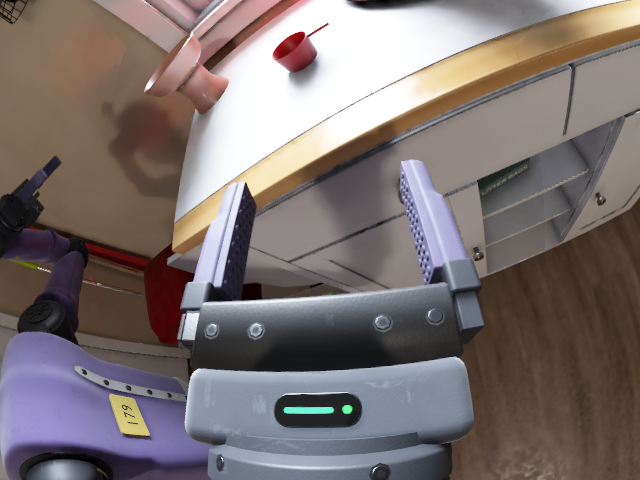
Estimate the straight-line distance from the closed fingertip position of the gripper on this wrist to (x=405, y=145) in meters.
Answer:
0.160

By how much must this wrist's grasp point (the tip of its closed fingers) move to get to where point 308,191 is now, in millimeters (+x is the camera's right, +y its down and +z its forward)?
(-14, -25, 168)

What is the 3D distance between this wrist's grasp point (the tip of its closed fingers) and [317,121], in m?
0.144

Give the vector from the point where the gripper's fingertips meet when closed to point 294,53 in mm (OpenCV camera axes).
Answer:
(-30, -182, 143)

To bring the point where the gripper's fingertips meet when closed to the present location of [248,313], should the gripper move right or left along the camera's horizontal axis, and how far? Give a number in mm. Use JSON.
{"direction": "left", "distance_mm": 21}

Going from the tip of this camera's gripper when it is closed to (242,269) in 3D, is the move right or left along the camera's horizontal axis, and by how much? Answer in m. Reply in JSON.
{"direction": "left", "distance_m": 0.033}

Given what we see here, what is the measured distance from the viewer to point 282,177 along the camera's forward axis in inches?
9.83

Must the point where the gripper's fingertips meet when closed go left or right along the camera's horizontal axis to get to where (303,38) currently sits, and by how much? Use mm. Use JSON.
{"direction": "left", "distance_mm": 22}

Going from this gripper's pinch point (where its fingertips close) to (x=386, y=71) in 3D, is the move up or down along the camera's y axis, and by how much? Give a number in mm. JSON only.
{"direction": "up", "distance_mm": 124}

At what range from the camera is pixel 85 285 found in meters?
1.169

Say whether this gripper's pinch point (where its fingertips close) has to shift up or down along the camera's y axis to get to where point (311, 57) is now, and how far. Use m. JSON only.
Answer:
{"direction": "up", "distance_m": 0.186}

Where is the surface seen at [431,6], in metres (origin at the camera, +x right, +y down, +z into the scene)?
(0.119, -0.249, 0.218)

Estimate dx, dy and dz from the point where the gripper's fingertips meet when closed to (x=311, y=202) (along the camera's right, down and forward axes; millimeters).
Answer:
(-11, -16, 187)

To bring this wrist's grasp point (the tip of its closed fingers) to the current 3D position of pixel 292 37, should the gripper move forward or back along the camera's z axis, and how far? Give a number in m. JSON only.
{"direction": "forward", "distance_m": 0.164}

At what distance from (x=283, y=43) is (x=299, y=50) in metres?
0.048

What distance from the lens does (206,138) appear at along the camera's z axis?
0.373 metres

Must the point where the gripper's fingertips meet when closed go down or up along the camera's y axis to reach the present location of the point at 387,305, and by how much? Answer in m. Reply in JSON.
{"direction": "down", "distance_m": 0.042}

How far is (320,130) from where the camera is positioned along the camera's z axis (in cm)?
24.3

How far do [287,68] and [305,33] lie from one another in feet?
0.159

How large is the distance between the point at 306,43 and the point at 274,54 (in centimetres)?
4.8
